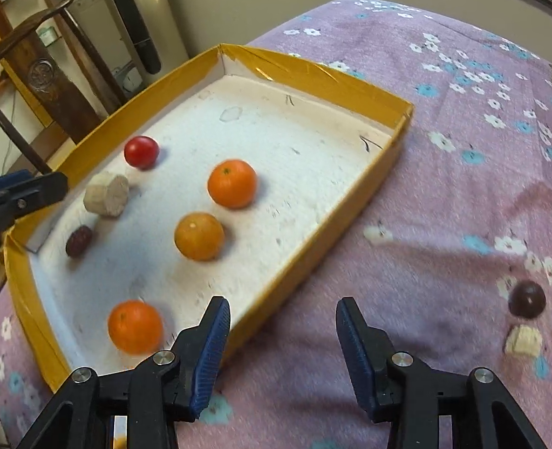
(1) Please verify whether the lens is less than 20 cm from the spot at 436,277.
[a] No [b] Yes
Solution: [b] Yes
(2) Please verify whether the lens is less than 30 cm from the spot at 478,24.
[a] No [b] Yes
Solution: [a] No
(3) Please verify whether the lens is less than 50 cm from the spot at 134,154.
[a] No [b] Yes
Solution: [b] Yes
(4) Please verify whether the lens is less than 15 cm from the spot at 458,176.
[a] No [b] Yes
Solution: [a] No
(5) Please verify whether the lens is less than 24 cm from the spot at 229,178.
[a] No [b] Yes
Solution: [b] Yes
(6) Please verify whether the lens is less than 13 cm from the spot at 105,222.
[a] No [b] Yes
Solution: [a] No
